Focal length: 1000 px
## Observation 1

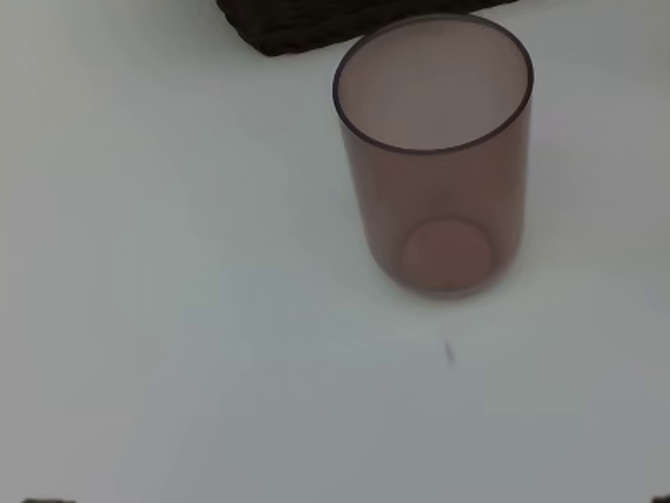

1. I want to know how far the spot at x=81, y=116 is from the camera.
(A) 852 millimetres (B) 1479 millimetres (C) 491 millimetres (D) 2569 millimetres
C
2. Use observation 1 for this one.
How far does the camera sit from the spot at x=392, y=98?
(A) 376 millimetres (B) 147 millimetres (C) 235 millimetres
A
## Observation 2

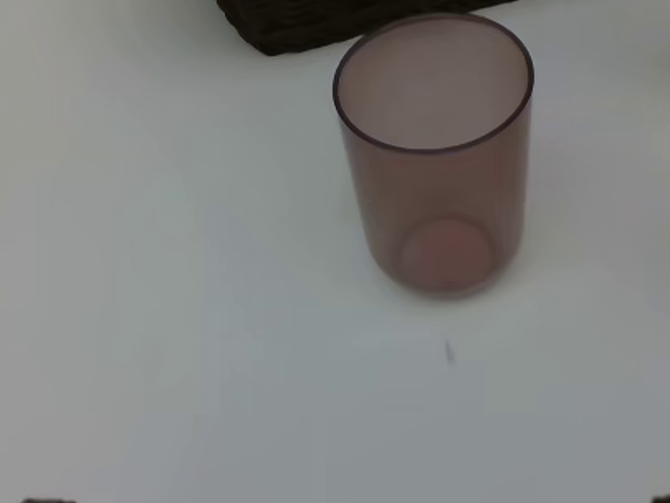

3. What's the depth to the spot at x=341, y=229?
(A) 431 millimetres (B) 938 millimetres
A
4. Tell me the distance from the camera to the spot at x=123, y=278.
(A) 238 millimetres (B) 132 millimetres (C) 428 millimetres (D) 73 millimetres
C
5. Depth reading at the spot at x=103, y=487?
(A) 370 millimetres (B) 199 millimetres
A
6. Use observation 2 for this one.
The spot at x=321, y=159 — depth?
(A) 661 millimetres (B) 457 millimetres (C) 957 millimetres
B
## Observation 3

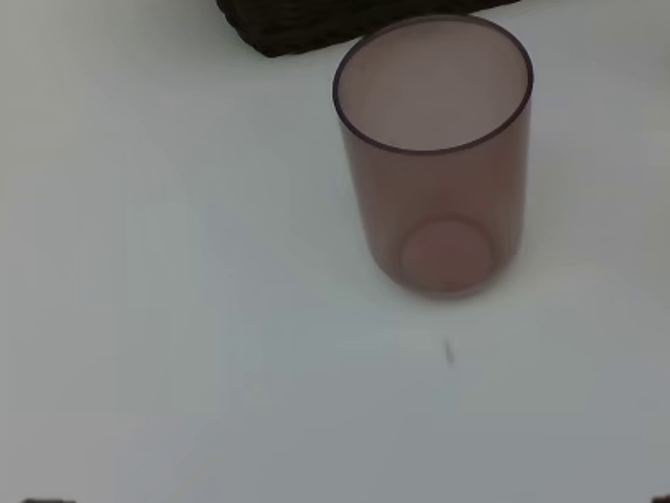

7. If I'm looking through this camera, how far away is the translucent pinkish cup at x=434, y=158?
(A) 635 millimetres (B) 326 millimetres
B
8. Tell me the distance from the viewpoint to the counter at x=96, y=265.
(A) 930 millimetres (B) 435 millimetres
B
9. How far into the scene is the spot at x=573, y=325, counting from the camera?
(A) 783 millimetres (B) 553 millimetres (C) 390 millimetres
C
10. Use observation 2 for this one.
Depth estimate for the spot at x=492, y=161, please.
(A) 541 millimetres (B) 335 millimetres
B
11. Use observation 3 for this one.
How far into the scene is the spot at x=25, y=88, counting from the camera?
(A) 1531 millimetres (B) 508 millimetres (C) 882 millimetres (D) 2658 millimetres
B
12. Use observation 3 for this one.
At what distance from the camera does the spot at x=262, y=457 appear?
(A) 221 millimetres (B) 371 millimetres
B
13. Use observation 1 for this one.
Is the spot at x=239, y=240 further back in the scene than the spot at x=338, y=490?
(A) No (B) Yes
B
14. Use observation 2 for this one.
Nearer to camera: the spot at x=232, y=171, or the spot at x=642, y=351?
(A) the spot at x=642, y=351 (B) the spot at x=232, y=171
A
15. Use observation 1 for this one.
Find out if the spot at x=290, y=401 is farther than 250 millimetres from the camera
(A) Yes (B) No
A
